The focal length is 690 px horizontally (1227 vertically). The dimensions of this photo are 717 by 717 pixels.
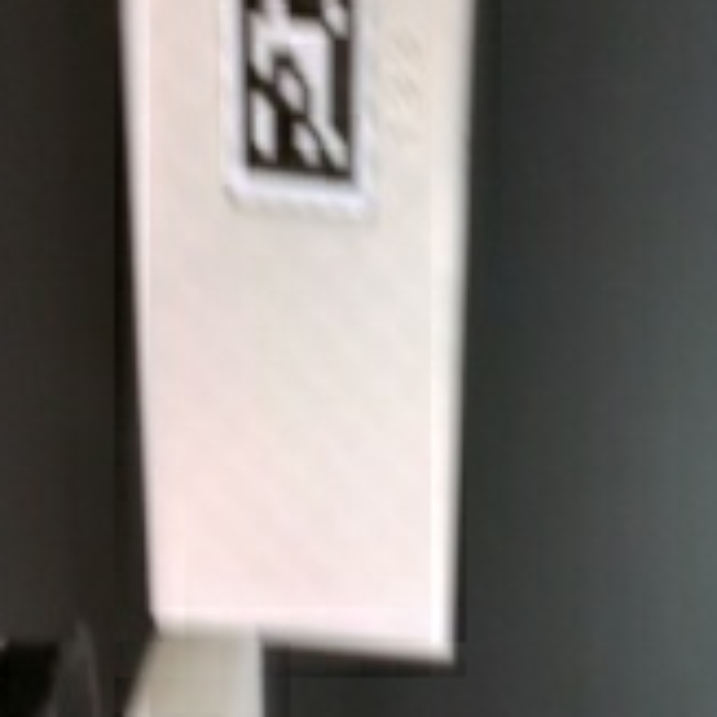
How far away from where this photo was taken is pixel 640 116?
15.4 centimetres

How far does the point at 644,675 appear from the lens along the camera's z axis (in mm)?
175

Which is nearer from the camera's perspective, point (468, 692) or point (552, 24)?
point (552, 24)

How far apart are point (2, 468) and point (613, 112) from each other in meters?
0.16

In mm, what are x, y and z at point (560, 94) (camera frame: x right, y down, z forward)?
(46, -34, 154)

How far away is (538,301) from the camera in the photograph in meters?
0.16

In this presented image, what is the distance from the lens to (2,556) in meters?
0.19

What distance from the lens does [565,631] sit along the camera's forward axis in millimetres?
176

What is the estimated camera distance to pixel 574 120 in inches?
6.11

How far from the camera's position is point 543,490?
0.557 feet

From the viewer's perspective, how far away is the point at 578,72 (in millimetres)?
153

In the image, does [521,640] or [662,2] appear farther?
[521,640]

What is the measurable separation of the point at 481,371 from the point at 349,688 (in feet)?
0.20

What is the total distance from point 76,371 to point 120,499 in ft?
0.07

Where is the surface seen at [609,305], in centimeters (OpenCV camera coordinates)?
(5.9, -0.7, 16.1)

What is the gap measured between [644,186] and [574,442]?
0.124 ft

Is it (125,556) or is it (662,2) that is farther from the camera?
(125,556)

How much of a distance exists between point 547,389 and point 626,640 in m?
0.04

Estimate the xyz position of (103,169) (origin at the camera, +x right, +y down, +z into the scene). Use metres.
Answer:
(-0.060, -0.025, 0.167)

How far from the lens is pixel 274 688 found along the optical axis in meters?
0.19

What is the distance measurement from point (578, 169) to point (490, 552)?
0.06 m
